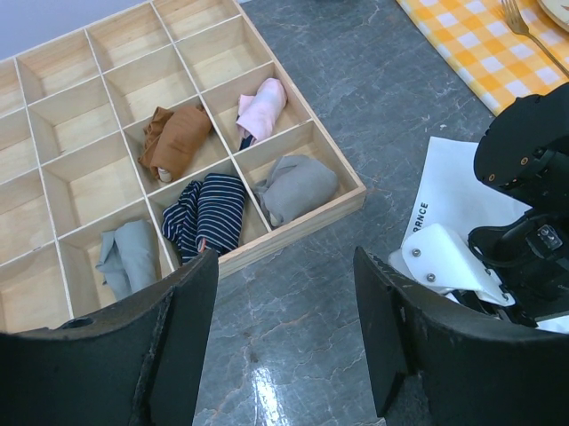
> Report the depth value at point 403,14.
Measured from the camera, point 403,14 is 54.2 centimetres away.
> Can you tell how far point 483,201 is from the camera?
Point 483,201 sits 41.1 centimetres from the camera.
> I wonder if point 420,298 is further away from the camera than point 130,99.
no
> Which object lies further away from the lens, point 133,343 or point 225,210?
Seen from the camera, of point 133,343 and point 225,210 the further one is point 225,210.
